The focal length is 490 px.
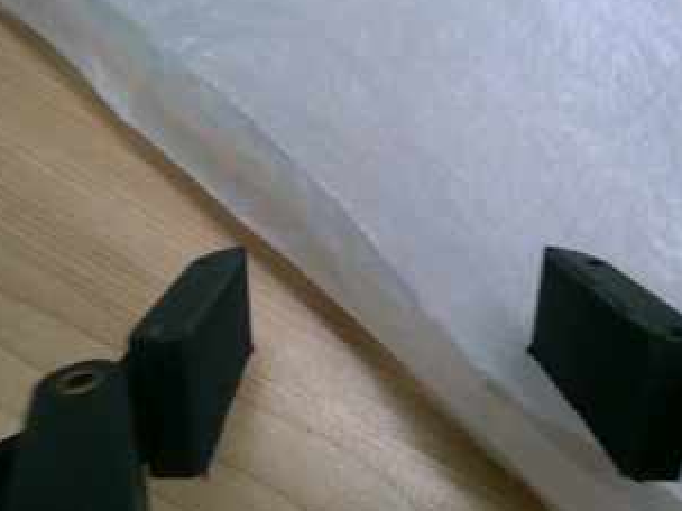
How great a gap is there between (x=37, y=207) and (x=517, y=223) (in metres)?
0.14

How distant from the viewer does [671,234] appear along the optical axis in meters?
0.14

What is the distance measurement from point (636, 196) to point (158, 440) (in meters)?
0.15

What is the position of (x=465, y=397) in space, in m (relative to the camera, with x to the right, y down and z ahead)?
(0.029, 0.033, 0.112)

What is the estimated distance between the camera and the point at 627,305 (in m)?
0.07

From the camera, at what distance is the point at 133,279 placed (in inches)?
4.99

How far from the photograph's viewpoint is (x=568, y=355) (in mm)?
85

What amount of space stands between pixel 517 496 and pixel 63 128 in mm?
163

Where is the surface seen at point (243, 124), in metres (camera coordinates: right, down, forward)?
(-0.030, -0.041, 0.152)

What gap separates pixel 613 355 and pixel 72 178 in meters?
0.14

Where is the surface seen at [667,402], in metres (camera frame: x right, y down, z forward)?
(0.046, 0.020, 0.067)

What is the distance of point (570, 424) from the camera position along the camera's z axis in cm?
9.3

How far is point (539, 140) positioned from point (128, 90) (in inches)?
5.32

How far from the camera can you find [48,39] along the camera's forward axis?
173 mm

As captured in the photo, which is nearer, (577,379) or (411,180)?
(577,379)

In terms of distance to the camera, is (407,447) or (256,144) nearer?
(407,447)

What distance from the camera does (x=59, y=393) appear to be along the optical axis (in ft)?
0.20

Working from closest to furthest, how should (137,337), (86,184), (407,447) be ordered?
1. (137,337)
2. (407,447)
3. (86,184)

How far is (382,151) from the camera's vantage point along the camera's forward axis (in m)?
0.15

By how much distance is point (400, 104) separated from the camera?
0.544ft

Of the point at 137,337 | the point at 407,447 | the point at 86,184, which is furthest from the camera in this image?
the point at 86,184

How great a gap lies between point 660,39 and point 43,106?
23.3cm

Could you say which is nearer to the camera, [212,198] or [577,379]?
[577,379]
